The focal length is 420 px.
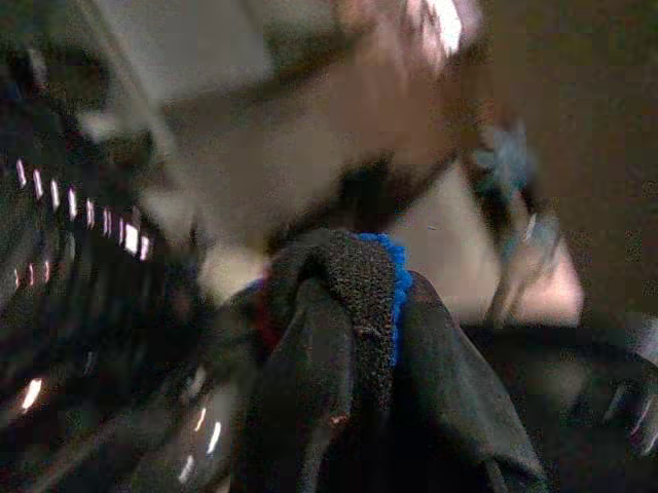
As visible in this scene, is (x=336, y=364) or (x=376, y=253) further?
(x=376, y=253)

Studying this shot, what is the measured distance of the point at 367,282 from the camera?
7.6 centimetres

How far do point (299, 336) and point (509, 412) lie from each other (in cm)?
3.3

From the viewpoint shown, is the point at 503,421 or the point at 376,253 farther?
the point at 376,253

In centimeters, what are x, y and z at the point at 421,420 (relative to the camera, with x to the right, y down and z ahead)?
(1.3, 2.5, 6.1)

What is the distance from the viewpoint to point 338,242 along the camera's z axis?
88 millimetres

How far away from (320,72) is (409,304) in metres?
0.877

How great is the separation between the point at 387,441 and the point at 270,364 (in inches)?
0.85

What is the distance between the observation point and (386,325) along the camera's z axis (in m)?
0.070

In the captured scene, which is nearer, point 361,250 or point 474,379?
point 474,379

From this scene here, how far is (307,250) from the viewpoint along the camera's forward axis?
93 millimetres

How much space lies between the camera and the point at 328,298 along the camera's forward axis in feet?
0.237

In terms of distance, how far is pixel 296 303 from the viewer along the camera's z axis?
7.9cm

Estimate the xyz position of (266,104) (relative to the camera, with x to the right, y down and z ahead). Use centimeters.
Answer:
(-13.6, -30.1, 86.0)

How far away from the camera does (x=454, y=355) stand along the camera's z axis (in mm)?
65

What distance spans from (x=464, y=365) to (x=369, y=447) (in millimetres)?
19

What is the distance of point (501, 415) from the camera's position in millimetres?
59

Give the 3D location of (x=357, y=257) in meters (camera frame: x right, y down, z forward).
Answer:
(0.005, 0.002, 0.083)

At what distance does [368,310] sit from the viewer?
2.78 inches
